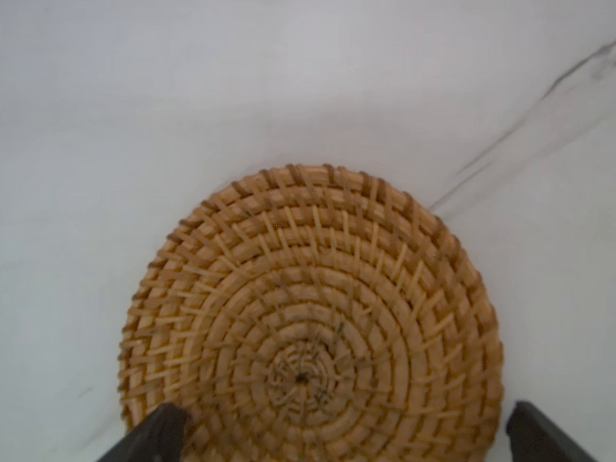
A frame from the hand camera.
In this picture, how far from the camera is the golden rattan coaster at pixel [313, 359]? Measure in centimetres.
9.6

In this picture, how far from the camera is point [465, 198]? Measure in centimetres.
9.5

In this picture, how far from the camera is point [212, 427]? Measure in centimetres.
9.9

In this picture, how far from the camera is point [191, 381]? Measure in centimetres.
9.9

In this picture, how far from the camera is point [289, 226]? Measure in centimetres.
9.4

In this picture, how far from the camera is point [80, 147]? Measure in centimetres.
10.7

